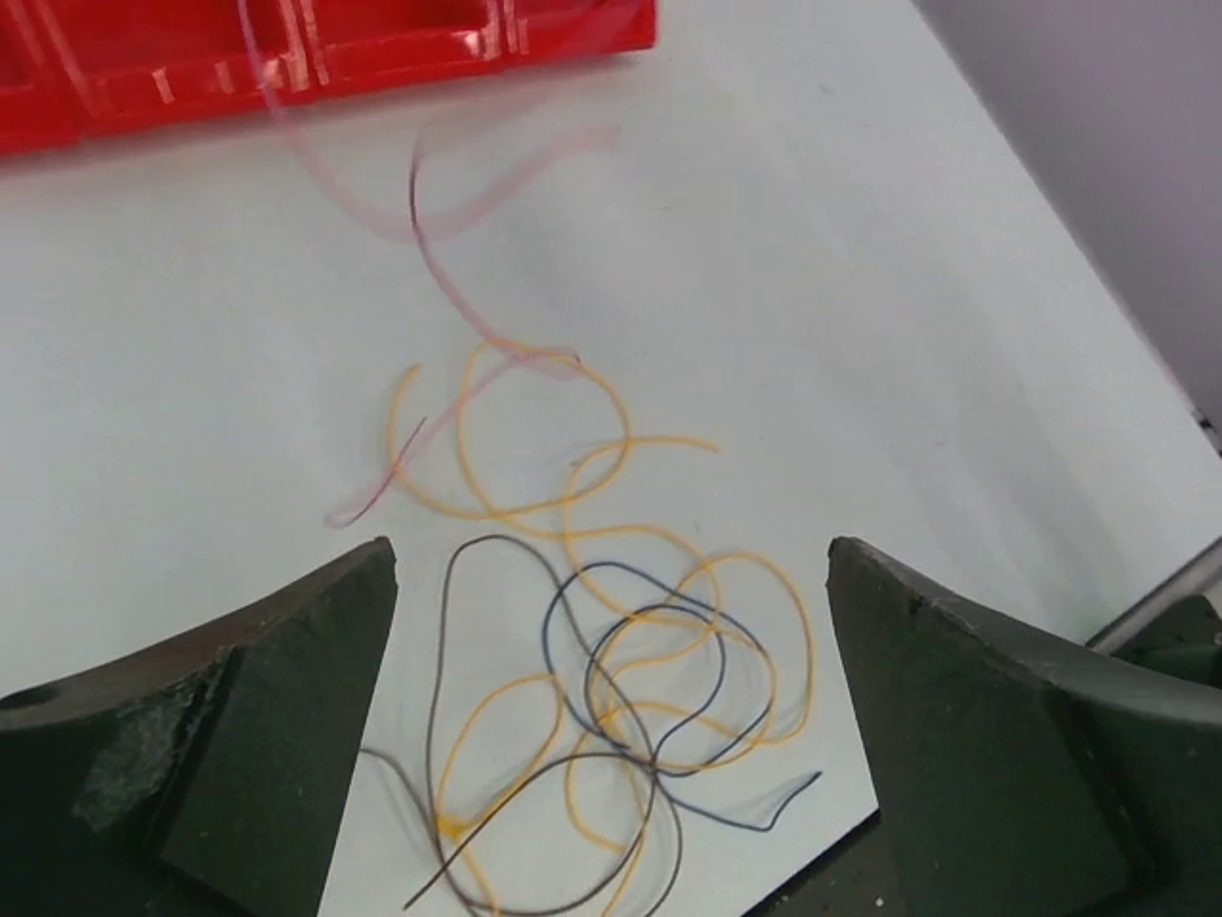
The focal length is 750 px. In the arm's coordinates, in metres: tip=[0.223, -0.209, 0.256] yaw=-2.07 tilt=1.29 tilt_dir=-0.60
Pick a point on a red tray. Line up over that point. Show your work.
Red tray: pixel (90, 67)
Spot straight below the gripper: (456, 682)
Error right in the image ≈ -0.206 m
Error up in the image ≈ 0.280 m
Image right, in the arm's axes = (cos(yaw), sin(yaw)) = (cos(-2.07), sin(-2.07)) = (-0.479, -0.878)
Image up, in the arm's axes = (-sin(yaw), cos(yaw)) = (0.878, -0.479)
Move = error right * image right + error up * image up = -0.206 * (-0.479, -0.878) + 0.280 * (0.878, -0.479) = (0.345, 0.047) m
New position = tip + move = (0.223, -0.209) + (0.345, 0.047) = (0.568, -0.162) m
Length of the move = sqrt(0.345^2 + 0.047^2) = 0.348 m
Lined up before moving (within 0.02 m)? 0.348 >= 0.02, so no
